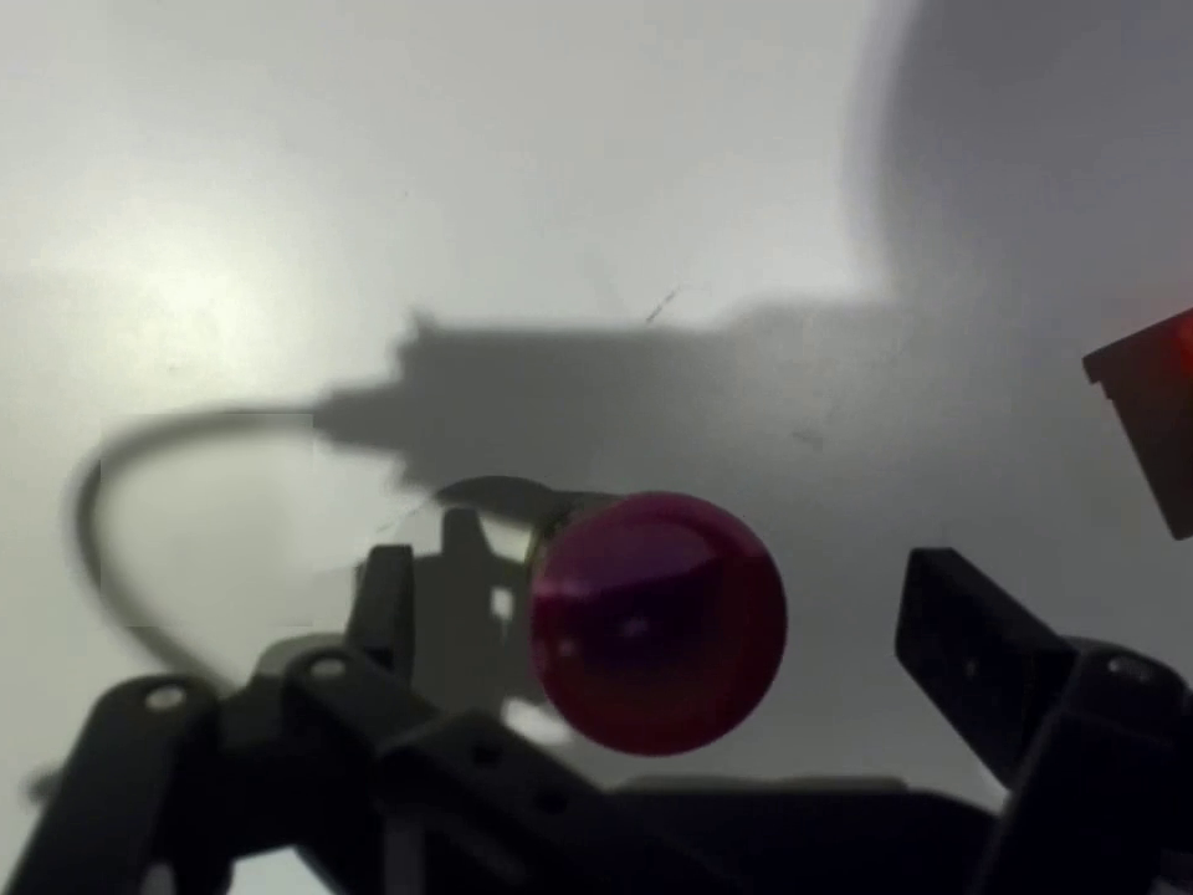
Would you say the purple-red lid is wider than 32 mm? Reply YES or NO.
YES
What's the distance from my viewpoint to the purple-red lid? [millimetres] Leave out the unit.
184
